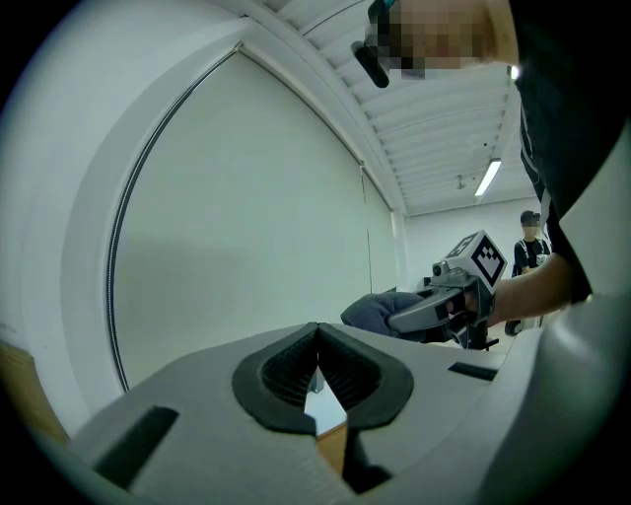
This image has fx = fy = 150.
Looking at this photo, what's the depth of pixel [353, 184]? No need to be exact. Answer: The depth of pixel [353, 184] is 149 centimetres.
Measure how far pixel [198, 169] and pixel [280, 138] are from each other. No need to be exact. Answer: Pixel [280, 138] lies at a distance from pixel [198, 169] of about 54 centimetres.
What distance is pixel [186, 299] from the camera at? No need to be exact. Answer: Pixel [186, 299] lies at roughly 35 centimetres from the camera.
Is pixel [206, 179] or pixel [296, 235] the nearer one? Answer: Between pixel [206, 179] and pixel [296, 235], the one closer to the camera is pixel [206, 179].
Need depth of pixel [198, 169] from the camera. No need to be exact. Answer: Pixel [198, 169] appears at a camera distance of 41 centimetres.
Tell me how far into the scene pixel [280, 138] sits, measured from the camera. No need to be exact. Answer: Pixel [280, 138] has a depth from the camera of 74 centimetres.
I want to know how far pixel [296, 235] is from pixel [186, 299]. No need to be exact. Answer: As the crow flies, pixel [296, 235] to pixel [186, 299] is 54 centimetres.
